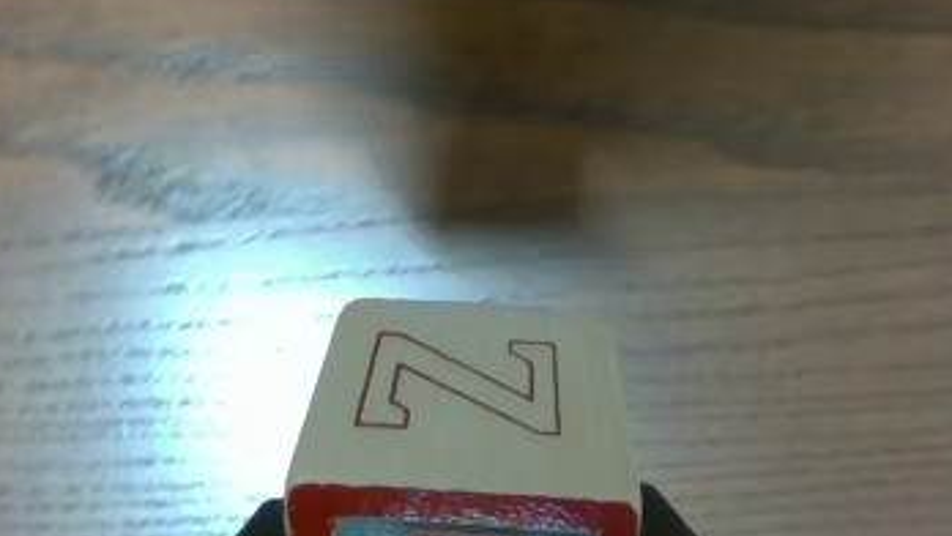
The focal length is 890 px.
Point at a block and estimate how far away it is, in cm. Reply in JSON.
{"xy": [460, 477], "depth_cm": 7.3}
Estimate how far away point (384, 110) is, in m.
0.128
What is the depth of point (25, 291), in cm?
14.0
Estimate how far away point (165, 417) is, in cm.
14.6
